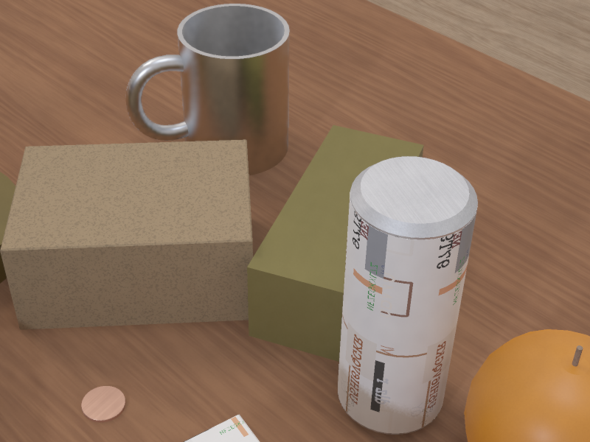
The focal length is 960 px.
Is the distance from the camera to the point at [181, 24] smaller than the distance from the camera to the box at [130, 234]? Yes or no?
No.
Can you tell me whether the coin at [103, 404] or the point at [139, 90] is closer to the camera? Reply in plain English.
I'd say the coin at [103, 404].
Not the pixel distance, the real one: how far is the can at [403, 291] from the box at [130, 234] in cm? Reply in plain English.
My estimate is 15.8 cm.
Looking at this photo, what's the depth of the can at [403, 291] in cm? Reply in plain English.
It's roughly 40.0 cm from the lens.
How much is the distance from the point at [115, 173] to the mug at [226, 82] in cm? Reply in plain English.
approx 9.5 cm
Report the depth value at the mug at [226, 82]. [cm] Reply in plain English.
About 57.6 cm.
